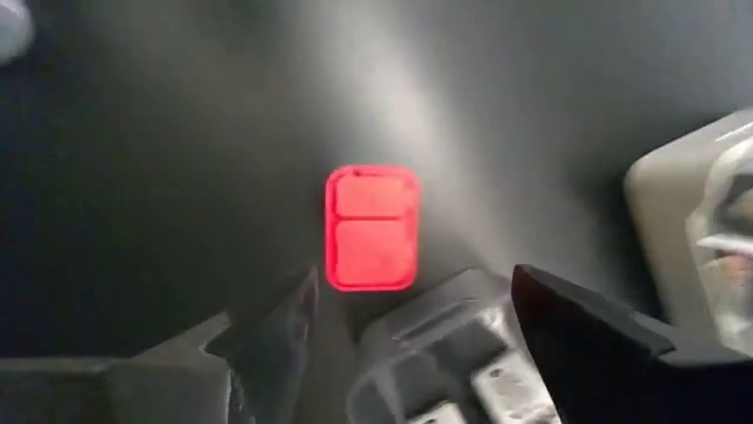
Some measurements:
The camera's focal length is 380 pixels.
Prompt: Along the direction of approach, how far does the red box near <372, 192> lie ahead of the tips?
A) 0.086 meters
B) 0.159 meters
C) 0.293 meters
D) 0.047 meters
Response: A

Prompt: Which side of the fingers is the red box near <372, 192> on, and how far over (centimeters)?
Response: 1.6 centimeters to the left

